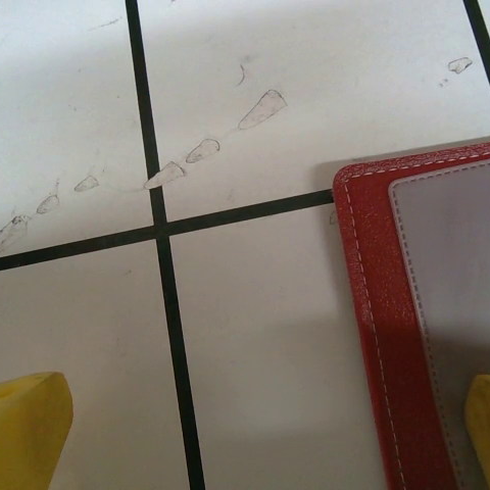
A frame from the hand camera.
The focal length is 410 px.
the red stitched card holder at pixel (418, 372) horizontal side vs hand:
Right.
